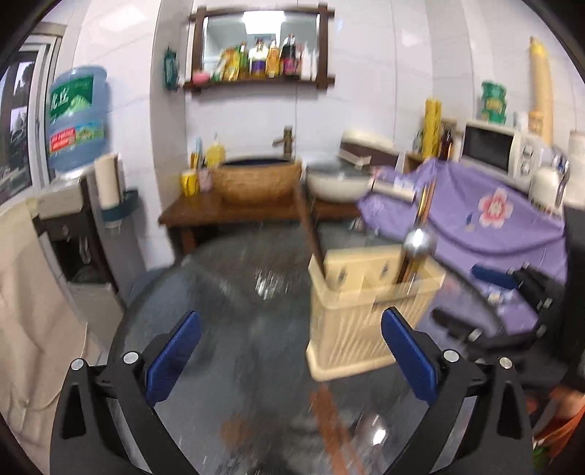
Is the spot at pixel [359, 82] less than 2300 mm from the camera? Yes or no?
yes
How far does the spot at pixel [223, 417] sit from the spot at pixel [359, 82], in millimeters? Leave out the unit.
1430
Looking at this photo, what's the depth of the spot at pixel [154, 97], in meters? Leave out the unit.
0.602
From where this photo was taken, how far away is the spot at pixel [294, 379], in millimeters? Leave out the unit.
268
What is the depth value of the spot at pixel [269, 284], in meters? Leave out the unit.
0.449
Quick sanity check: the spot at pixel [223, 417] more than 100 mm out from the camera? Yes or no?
yes
